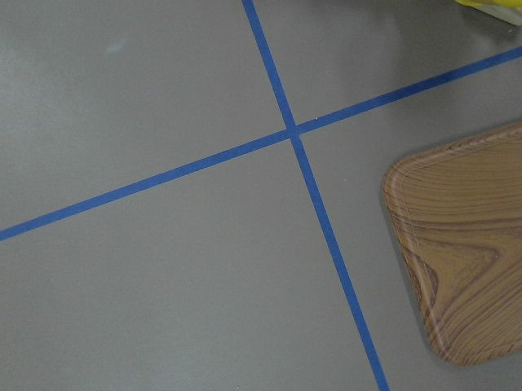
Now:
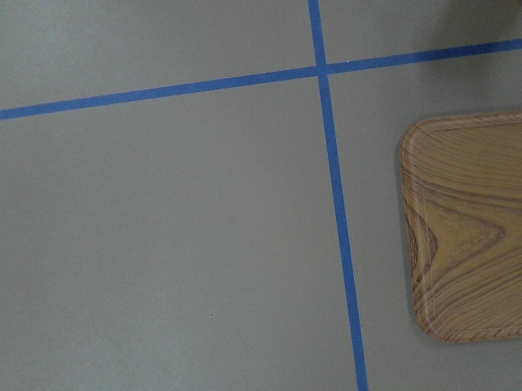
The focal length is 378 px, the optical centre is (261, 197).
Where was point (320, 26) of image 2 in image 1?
[283, 90]
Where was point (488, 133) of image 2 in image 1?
[464, 163]
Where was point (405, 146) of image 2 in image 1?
[388, 190]
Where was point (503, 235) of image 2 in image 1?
[498, 256]
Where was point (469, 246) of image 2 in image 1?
[467, 273]
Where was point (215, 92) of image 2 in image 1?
[195, 174]
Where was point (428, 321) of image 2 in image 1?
[444, 350]
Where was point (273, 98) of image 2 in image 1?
[252, 169]
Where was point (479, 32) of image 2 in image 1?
[435, 65]
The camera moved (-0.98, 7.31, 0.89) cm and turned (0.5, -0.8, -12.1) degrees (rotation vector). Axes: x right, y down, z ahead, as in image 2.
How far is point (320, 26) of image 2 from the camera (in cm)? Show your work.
Same point in image 1: (283, 90)
Lens distortion: small
Without the rotation = (283, 90) rotated by (-0.5, 0.8, 12.1) degrees = (310, 101)
Shift in y = 101 - 26 = 75 px
Pixels from centre = 101 - 197 = -96 px
Depth = (focal length * move down - pixels from centre * move ahead) / shift = (378 * 7.31 - (-96) * 0.89) / 75 = (2763.18 - (-85.44)) / 75 = 2848.62 / 75 = 38.0 cm
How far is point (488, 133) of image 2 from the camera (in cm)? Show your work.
Same point in image 1: (464, 163)
Lens distortion: small
Without the rotation = (464, 163) rotated by (-0.5, 0.8, 12.1) degrees = (473, 210)
Shift in y = 210 - 133 = 77 px
Pixels from centre = 210 - 197 = 13 px
Depth = (focal length * move down - pixels from centre * move ahead) / shift = (378 * 7.31 - 13 * 0.89) / 77 = (2763.18 - 11.57) / 77 = 2751.61 / 77 = 35.7 cm
